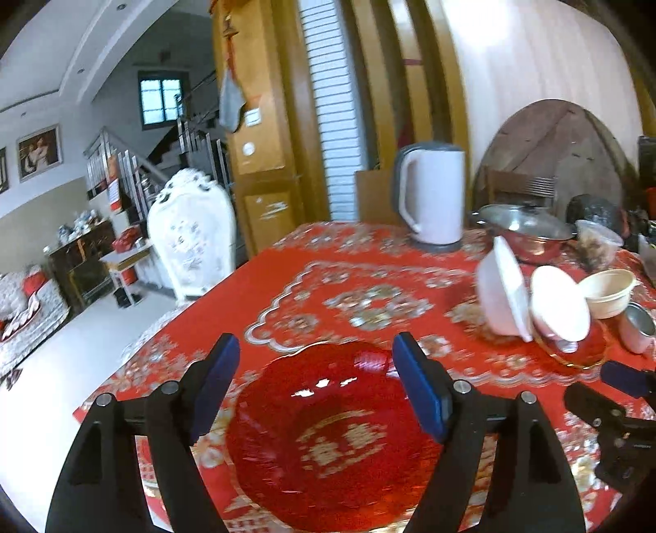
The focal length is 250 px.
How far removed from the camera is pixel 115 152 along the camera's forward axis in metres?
1.963

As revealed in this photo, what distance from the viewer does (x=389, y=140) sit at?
3.278 feet

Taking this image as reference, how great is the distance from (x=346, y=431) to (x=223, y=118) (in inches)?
53.95

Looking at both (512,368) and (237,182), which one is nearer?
(512,368)

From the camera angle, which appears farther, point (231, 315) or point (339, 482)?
point (231, 315)

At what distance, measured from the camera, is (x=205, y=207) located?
0.855 metres

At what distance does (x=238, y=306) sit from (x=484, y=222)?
0.563 m

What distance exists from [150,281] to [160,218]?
201.6 centimetres

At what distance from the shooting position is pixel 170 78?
11.125 feet

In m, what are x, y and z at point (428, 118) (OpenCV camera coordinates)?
(0.490, -0.655, 0.879)

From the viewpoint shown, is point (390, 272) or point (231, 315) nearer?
point (231, 315)

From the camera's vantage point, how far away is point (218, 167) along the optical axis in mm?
3217

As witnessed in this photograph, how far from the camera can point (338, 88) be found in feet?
3.130

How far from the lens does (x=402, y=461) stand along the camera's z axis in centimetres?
17.2

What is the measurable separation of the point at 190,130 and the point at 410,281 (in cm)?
388.5

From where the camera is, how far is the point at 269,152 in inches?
44.74

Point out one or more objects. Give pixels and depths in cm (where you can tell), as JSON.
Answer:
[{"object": "red glass plate", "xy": [328, 443]}, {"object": "white chair", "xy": [189, 234], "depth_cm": 92.4}]

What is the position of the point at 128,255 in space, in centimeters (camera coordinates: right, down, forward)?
(-179.5, -12.8, 194.2)
